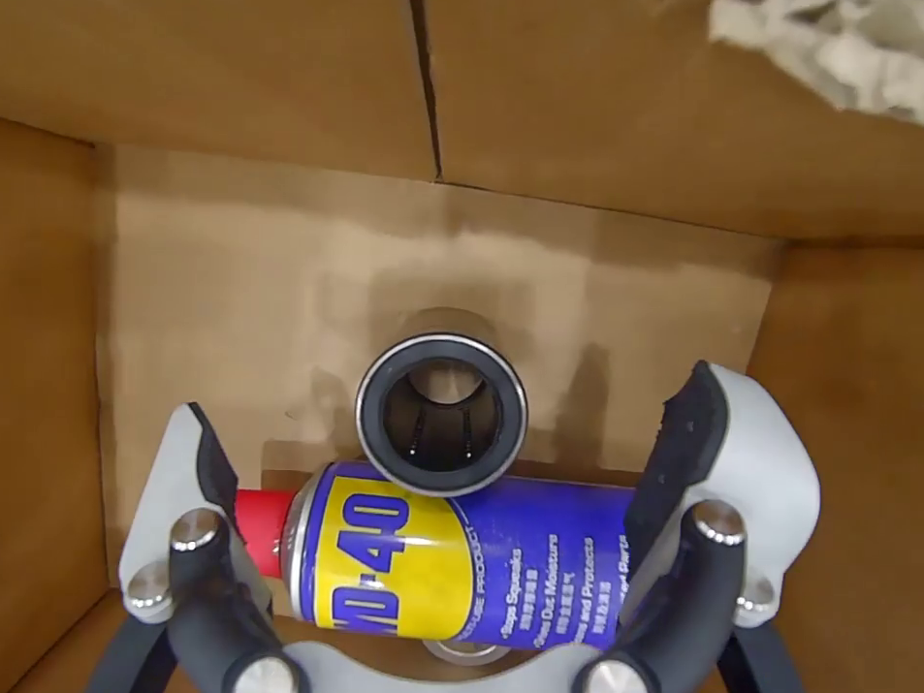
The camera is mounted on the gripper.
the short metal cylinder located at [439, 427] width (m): 0.051
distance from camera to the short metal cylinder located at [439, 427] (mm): 180
